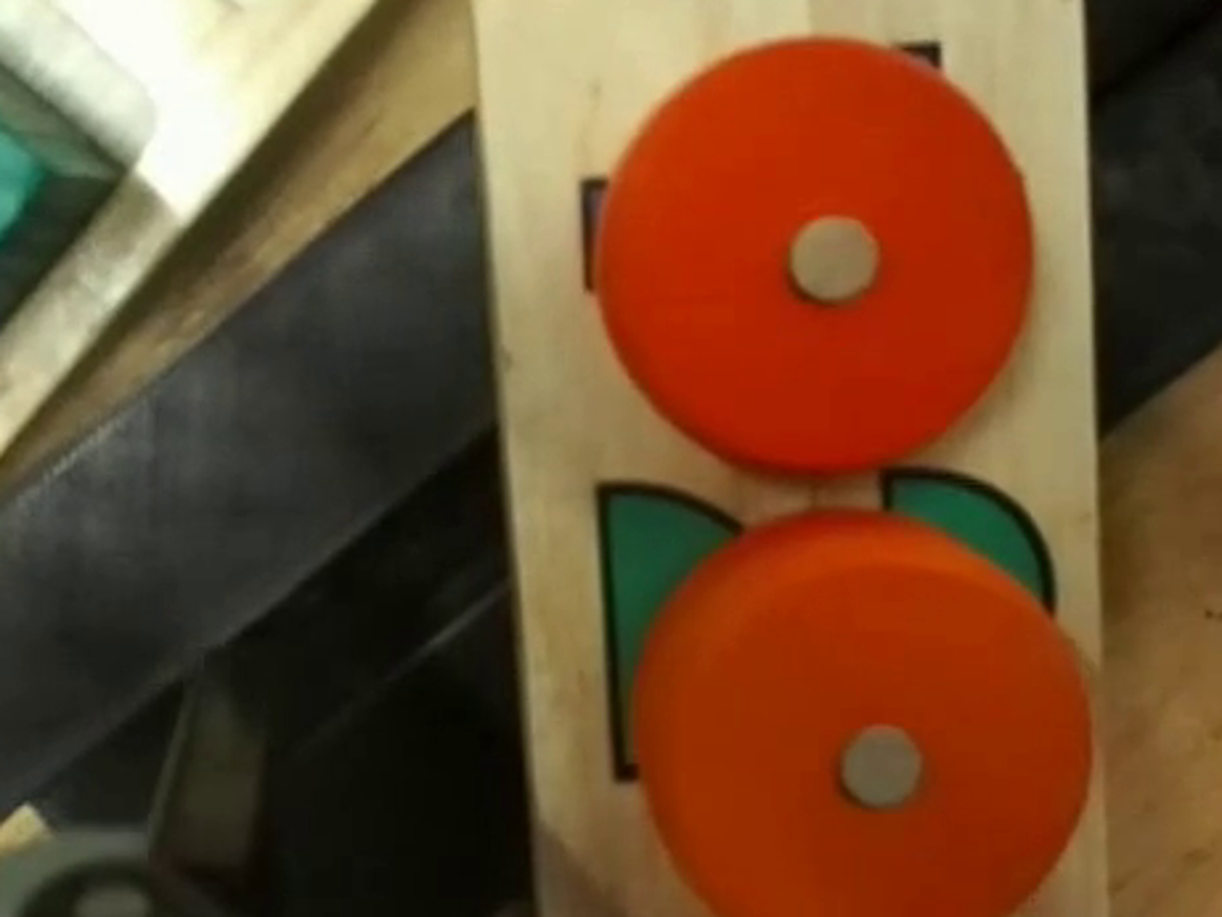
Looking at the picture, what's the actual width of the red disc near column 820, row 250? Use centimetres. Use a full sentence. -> Side to side, the width of the red disc near column 820, row 250 is about 3.6 centimetres.
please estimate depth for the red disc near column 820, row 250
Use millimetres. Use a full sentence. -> The camera is separated from the red disc near column 820, row 250 by 161 millimetres.
